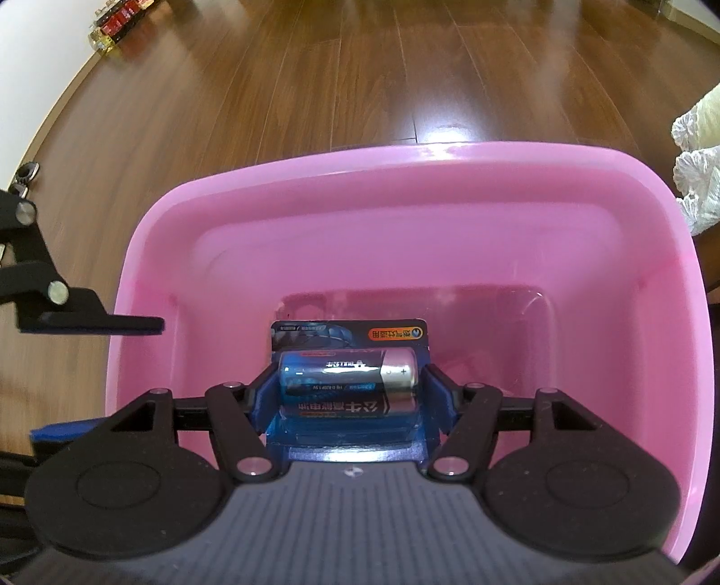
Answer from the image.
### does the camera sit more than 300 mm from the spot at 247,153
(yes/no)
yes

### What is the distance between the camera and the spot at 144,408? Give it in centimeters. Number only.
7.4

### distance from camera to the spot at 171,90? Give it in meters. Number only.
0.826

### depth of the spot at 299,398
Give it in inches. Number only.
4.4

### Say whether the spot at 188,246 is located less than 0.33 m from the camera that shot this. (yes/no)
yes

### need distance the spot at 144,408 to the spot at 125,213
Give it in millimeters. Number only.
814

